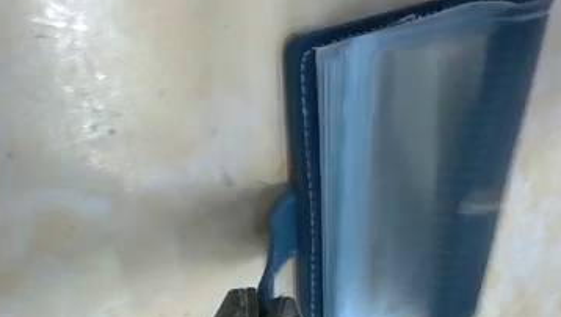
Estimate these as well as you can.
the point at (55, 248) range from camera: 6 inches
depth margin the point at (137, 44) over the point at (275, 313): 1 inch
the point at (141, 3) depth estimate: 6 inches
